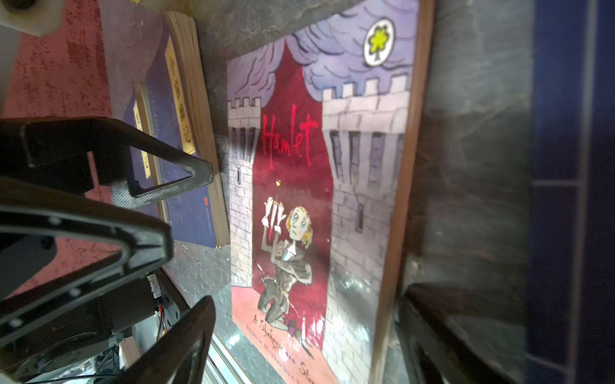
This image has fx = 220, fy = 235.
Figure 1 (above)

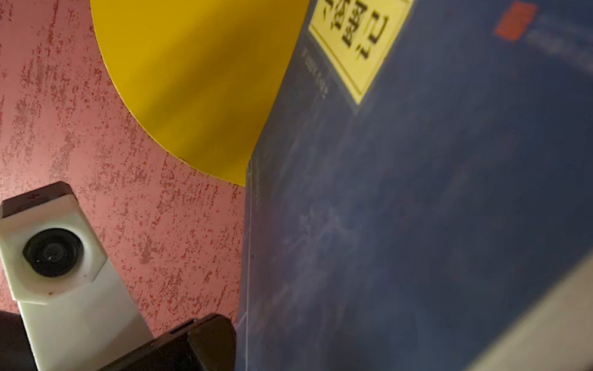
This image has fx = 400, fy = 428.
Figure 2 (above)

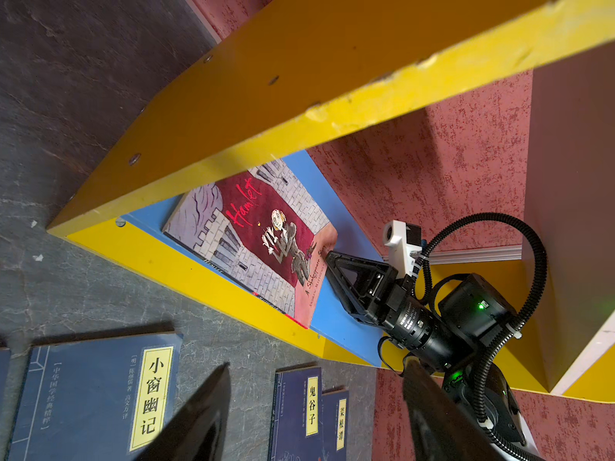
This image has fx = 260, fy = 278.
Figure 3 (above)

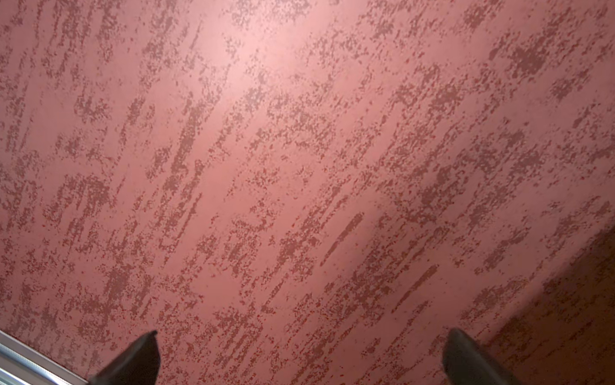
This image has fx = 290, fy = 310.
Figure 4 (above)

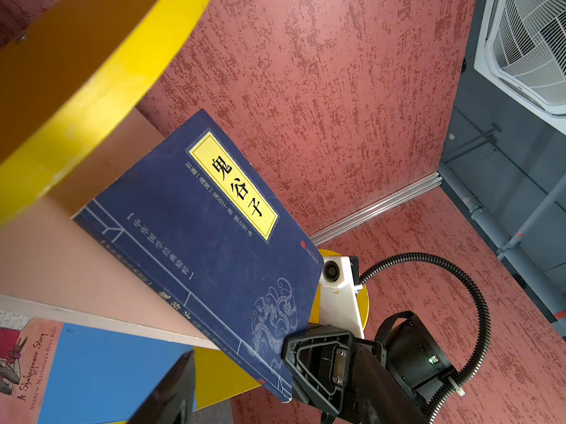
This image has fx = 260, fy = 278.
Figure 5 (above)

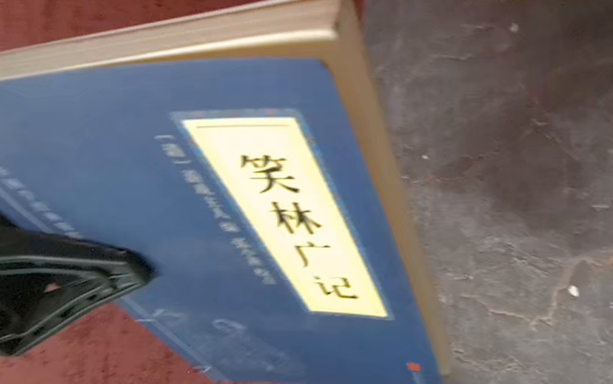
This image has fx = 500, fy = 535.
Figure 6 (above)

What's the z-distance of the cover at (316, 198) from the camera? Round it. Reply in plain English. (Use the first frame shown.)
Its depth is about 0.11 meters.

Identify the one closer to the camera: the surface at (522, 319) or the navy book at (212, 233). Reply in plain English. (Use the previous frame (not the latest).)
I'd say the navy book at (212, 233).

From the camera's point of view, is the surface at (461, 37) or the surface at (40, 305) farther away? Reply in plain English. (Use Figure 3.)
Farther: the surface at (40, 305)

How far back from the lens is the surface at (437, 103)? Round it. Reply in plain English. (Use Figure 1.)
Its depth is about 0.08 meters.

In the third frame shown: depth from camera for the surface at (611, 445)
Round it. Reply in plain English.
Estimated at 0.56 meters.

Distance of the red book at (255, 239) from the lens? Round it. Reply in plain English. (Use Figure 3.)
It's roughly 0.26 meters from the lens.

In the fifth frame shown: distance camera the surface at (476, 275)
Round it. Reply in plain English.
It's roughly 0.81 meters from the lens.

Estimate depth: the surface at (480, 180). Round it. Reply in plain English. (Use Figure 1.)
Somewhere near 0.07 meters.

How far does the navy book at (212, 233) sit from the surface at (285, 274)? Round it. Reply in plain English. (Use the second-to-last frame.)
Straight line: 0.08 meters.

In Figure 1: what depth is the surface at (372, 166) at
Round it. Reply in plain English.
It's 0.08 meters away.

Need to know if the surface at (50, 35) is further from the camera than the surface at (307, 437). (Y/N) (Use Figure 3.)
N

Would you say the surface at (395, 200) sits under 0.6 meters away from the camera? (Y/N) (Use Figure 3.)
N

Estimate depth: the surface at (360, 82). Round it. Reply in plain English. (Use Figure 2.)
About 0.11 meters.

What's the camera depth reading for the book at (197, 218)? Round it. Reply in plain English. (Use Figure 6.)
0.16 meters, roughly.

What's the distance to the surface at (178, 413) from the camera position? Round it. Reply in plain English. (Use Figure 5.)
Roughly 0.08 meters from the viewpoint.

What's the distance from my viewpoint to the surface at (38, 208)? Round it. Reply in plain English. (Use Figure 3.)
Close to 0.25 meters.

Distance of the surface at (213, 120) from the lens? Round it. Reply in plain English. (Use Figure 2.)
Maybe 0.25 meters.

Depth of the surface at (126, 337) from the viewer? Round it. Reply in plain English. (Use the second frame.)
0.18 meters from the camera.

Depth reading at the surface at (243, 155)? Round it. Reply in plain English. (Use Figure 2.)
I'd say 0.26 meters.

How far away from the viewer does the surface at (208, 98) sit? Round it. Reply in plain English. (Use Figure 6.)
0.12 meters or so.

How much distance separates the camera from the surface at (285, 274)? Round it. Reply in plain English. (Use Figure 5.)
It's roughly 0.23 meters from the lens.

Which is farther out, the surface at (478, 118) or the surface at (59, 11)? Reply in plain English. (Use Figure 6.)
The surface at (59, 11) is more distant.

